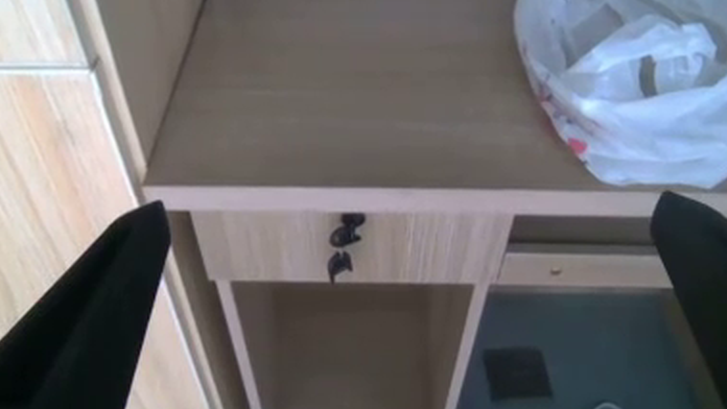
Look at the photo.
As seen in the photo, which lies farther from the camera: the bag at (x=637, y=31) or point (x=194, y=258)?
point (x=194, y=258)
Point (x=624, y=202) is how far from the camera? Roughly is fine.
roughly 542 millimetres
Please report the distance between the lens and the key at (x=344, y=239). Roughly is fine.
roughly 563 millimetres
In this picture, how far from the camera is point (x=501, y=66)? Roughly is fine.
roughly 653 millimetres
What's the camera's distance to point (x=112, y=20)? Roughly is fine.
roughly 458 millimetres
Where along the depth axis is point (x=399, y=329), counting from the camera? Roughly is fine.
roughly 1082 millimetres
